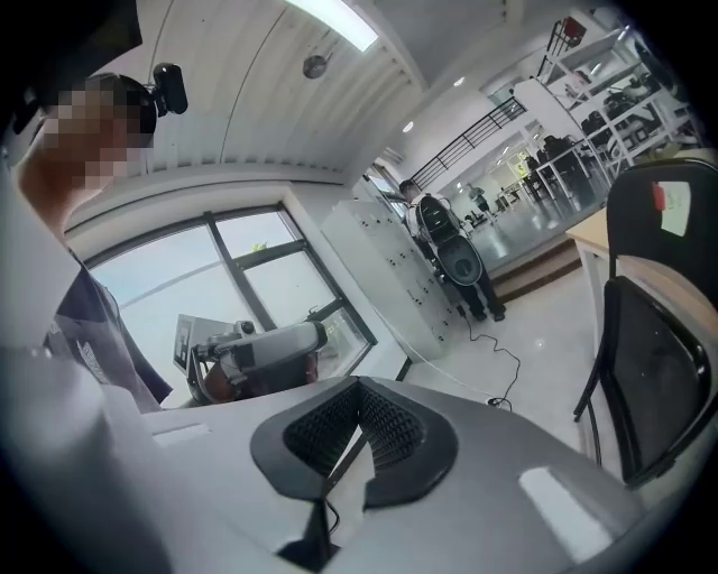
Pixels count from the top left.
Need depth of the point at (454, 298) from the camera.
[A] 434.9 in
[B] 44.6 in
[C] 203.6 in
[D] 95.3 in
[D]
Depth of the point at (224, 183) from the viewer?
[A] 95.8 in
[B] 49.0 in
[B]
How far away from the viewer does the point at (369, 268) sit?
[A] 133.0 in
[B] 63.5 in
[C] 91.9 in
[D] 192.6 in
[B]
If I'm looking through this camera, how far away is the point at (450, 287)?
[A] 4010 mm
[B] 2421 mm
[B]
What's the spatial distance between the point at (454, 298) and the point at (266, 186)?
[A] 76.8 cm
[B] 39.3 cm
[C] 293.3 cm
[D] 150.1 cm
[C]
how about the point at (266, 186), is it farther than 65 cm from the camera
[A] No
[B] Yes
[B]
